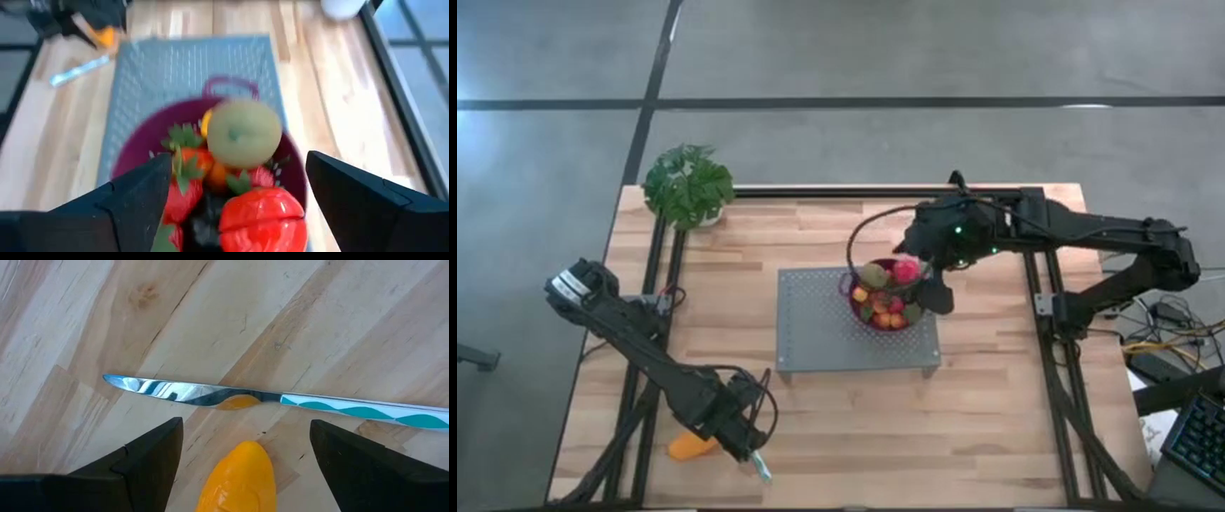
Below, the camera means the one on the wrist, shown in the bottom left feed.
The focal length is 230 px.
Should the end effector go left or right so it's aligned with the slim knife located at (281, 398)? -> I'm going with right.
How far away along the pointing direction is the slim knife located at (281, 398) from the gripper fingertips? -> That'd be 3.6 cm.
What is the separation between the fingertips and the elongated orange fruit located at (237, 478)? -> I'd put it at 3.5 cm.
